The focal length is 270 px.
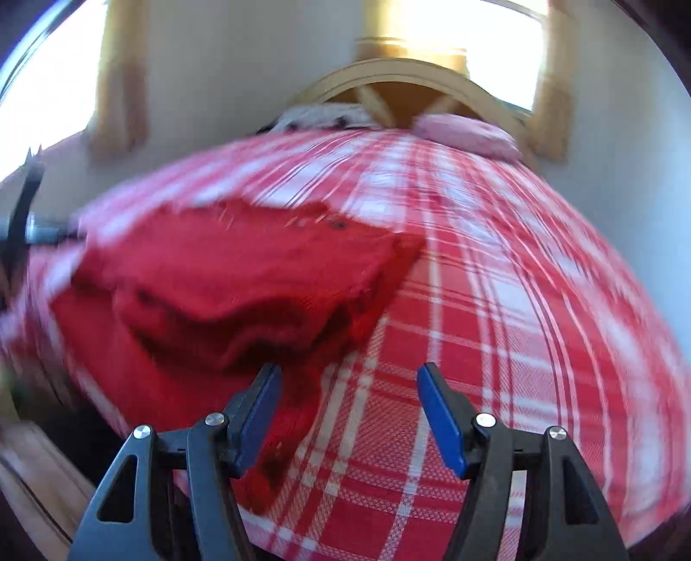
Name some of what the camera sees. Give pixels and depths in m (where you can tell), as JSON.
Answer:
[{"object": "bed", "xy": [497, 302], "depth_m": 0.212}, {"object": "red knit garment", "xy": [225, 276]}]

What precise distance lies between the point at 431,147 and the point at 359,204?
843 millimetres

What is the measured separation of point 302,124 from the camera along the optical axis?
123.6 cm

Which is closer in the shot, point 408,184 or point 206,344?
point 206,344

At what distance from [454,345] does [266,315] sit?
0.132 m

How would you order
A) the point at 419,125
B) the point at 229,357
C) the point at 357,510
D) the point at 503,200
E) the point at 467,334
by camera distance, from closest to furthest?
the point at 357,510, the point at 229,357, the point at 467,334, the point at 503,200, the point at 419,125

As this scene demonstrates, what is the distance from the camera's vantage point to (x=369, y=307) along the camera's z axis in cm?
19.6

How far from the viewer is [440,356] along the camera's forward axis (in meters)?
0.171

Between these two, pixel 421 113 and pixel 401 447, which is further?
pixel 421 113

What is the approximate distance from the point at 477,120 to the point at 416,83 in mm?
484

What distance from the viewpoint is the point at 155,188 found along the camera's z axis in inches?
20.85

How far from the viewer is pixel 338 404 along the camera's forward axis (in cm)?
14.9

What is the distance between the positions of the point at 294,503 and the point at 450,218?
1.304ft

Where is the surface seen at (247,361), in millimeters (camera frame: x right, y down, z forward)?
(-68, 43, 166)

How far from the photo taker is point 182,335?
0.548 feet

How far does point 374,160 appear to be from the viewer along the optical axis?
0.657 metres

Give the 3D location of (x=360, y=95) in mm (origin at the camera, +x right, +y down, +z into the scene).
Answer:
(84, -1398, 1449)

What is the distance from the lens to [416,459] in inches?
4.93
